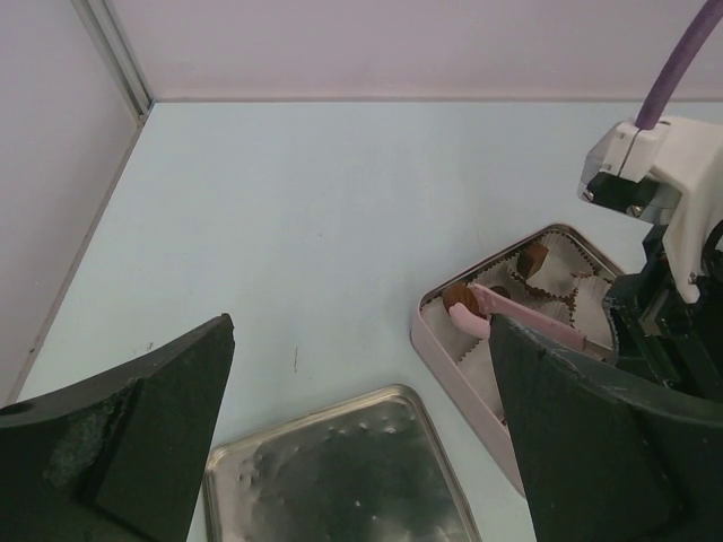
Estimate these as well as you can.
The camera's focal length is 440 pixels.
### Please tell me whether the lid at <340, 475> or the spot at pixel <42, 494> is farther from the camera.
The lid at <340, 475>

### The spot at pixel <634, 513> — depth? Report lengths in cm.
7.1 cm

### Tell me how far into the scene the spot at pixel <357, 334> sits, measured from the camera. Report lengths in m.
0.412 m

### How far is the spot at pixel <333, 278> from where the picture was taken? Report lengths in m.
0.447 m

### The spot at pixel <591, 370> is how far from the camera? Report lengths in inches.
3.7 in

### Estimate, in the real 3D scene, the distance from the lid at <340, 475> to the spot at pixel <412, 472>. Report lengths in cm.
5.6 cm

